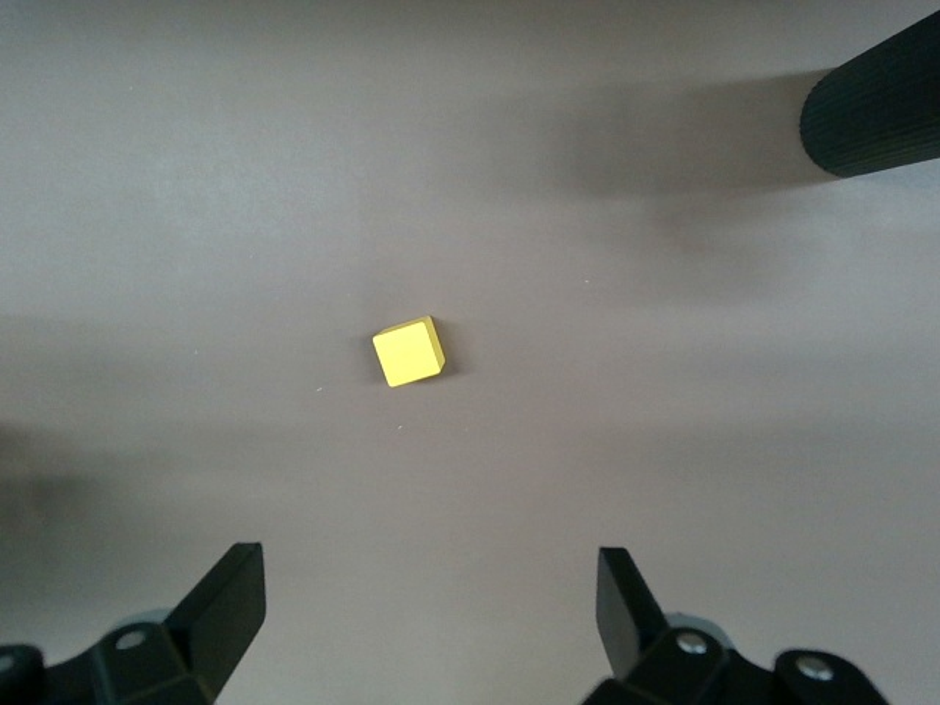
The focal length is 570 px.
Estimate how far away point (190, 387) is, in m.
0.58
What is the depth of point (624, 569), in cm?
13.2
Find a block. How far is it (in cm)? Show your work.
Location: (409, 351)
Endpoints: (381, 361), (440, 342)
Size in pixels = √((440 − 381)² + (361 − 342)²) = 62 px
True size ≈ 5.6 cm
Distance = focal length × true size / size in pixels = 570 × 5.6 / 62 = 51.5 cm
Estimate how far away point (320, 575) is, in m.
0.61
